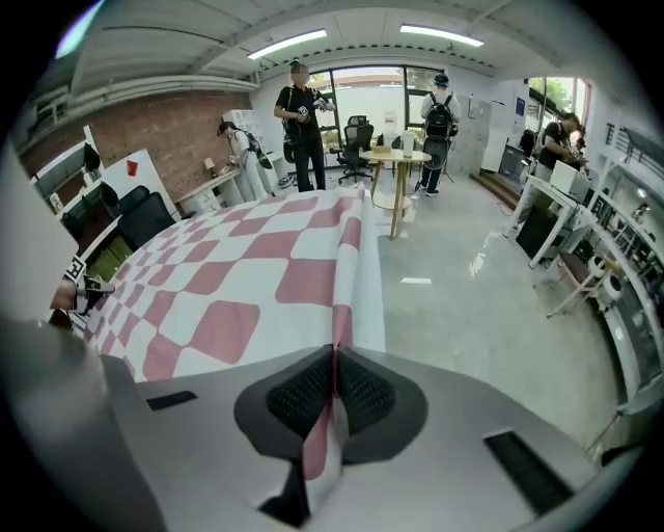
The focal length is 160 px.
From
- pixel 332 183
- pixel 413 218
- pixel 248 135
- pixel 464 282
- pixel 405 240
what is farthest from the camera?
pixel 332 183

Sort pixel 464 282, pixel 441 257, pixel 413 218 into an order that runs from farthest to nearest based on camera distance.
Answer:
1. pixel 413 218
2. pixel 441 257
3. pixel 464 282

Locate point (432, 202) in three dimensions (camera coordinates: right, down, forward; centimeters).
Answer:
(150.5, -105.1, 210.2)

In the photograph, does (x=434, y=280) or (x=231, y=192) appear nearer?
(x=434, y=280)

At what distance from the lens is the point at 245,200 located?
9.276 ft

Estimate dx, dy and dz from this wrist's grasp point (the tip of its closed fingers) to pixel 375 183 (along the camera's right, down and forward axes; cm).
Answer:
(41.4, -92.1, 133.3)

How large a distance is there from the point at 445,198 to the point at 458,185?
107.9 cm

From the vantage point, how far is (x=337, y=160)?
9.019 feet

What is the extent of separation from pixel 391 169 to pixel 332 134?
1963 mm

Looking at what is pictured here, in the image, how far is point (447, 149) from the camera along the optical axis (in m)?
1.891

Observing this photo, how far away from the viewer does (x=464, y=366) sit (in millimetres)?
701

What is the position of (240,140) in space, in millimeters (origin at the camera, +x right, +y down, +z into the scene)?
(-1618, -2229, 2033)

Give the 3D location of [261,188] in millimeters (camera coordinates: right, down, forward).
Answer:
(-1474, -1668, 2859)

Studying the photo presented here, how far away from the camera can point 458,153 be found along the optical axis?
279.0cm

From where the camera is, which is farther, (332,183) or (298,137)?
(332,183)

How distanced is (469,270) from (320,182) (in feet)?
7.161

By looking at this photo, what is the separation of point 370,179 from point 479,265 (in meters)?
2.669

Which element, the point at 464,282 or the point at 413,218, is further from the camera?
the point at 413,218

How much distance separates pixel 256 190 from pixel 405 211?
2786mm

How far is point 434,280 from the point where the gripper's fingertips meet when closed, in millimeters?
1338

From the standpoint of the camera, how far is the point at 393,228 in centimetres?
145.8

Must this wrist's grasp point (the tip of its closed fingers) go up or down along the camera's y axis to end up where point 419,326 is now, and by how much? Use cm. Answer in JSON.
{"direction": "down", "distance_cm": 31.7}

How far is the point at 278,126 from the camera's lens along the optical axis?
3360 millimetres

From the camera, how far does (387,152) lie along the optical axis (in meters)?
1.222

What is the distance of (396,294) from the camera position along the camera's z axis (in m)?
1.128

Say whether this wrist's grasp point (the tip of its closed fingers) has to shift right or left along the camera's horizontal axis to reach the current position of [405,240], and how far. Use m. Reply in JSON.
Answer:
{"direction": "right", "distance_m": 0.736}

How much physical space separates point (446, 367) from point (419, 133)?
204.62 inches
